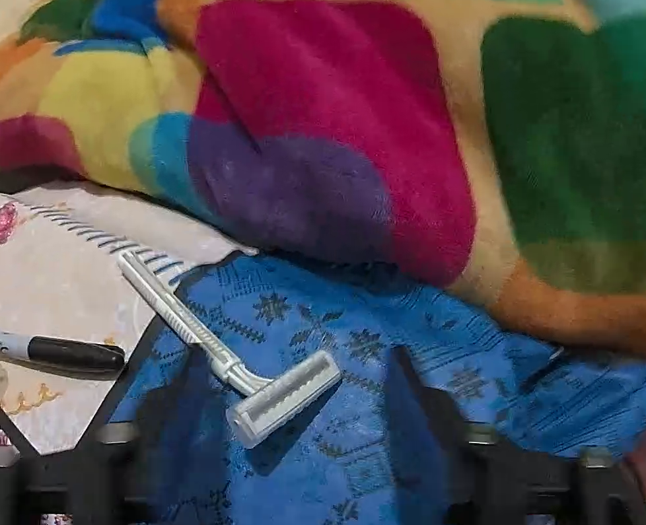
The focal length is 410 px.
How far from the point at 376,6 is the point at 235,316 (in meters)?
0.158

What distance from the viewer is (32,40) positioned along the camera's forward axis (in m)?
0.288

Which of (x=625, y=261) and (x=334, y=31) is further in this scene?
(x=334, y=31)

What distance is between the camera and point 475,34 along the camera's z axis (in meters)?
0.157

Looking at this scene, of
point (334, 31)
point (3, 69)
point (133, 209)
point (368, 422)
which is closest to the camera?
point (368, 422)

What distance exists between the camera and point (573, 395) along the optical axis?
0.520 feet

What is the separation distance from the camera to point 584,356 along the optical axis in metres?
0.170

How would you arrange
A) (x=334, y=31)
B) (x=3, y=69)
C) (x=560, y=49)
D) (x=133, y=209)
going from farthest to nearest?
(x=3, y=69) > (x=133, y=209) > (x=334, y=31) > (x=560, y=49)

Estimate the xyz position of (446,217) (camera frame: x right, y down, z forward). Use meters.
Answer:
(0.050, -0.018, 0.158)

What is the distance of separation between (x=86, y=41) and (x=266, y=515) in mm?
346

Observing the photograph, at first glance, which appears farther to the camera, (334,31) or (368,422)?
(334,31)

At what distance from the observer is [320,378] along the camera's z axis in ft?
0.407

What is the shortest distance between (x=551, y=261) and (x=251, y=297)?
12.6cm

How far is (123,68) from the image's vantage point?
225mm

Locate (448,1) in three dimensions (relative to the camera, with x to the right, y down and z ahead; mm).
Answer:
(63, -125, 161)

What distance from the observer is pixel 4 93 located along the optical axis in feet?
0.784

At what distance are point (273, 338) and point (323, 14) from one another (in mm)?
155

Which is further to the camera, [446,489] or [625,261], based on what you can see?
[625,261]

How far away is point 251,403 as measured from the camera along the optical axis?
10.7cm

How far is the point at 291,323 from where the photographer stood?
0.474ft

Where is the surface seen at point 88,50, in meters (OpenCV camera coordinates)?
(-0.175, -0.162, 0.241)

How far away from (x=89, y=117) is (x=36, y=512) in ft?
0.801

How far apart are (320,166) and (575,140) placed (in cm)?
11.3
